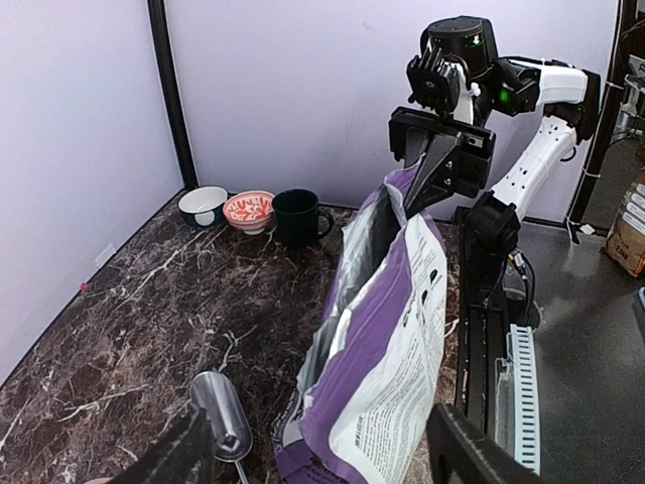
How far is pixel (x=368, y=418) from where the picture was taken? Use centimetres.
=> Pixel (x=368, y=418) sits 17.7 cm from the camera.
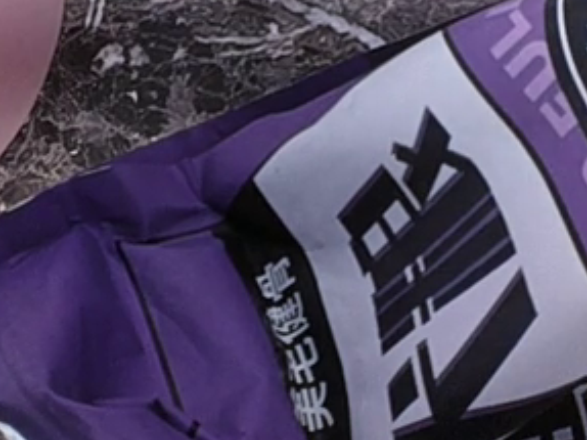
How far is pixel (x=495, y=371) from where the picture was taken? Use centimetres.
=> Pixel (x=495, y=371) sits 8.7 cm from the camera.
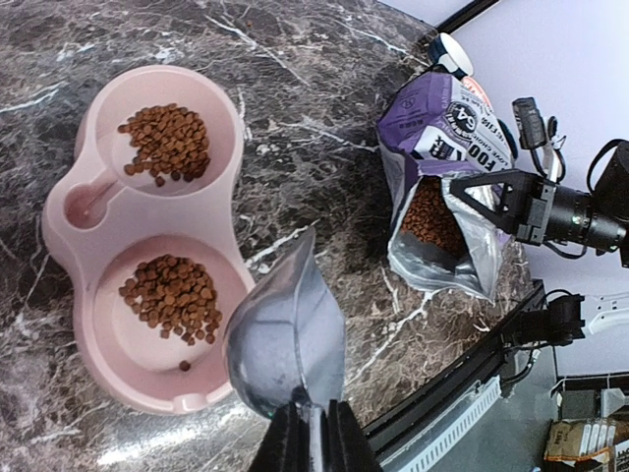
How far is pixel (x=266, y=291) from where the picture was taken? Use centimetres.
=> Pixel (x=266, y=291) sits 11.5 cm from the camera.
